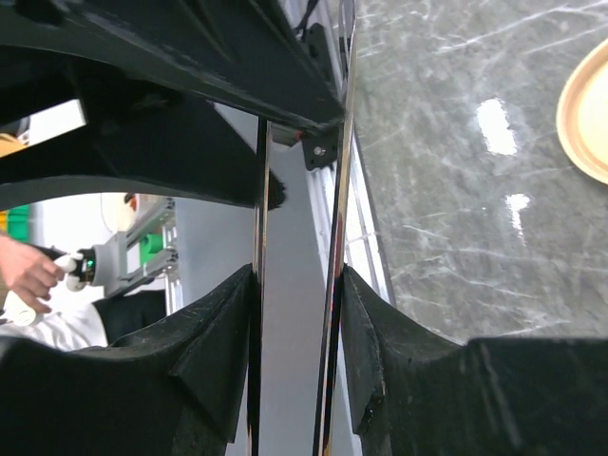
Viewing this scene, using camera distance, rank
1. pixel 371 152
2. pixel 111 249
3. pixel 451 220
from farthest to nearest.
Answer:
pixel 111 249
pixel 371 152
pixel 451 220

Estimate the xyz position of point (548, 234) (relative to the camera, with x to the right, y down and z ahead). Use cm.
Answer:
(18.7, 0.6, 29.2)

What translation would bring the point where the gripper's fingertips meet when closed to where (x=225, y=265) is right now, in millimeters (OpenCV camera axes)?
(-141, 49, 491)

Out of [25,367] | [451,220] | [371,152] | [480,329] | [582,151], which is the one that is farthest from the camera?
[371,152]

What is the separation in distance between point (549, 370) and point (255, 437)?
0.11 meters

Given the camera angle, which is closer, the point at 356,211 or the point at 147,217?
the point at 356,211

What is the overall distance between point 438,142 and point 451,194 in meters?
0.06

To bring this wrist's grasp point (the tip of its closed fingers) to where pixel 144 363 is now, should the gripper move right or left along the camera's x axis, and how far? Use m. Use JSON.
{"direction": "left", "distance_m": 0.018}

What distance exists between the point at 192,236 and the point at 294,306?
1.104ft

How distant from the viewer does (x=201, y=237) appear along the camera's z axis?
2.351 feet

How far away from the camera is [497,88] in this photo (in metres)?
0.33

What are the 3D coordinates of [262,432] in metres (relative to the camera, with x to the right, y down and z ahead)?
(-0.069, 0.295, 0.529)

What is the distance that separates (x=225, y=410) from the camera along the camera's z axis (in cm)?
9.7

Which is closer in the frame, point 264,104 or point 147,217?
point 264,104

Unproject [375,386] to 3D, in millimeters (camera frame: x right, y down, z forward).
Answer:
(11, 28, 64)

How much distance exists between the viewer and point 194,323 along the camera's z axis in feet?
0.29

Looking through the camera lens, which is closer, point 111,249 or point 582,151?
point 582,151

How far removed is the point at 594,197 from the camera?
272 mm

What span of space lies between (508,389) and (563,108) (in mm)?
316

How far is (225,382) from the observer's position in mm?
96

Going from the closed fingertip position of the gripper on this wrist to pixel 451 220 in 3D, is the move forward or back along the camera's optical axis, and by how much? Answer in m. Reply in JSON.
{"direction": "forward", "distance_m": 0.203}

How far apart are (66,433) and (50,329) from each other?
3.374 ft

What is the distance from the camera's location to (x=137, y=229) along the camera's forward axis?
3.042 ft

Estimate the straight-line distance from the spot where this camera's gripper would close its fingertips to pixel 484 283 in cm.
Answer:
23.8

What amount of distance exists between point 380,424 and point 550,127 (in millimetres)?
315

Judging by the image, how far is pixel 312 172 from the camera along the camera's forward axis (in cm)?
50.0

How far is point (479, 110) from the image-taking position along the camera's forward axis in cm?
34.1
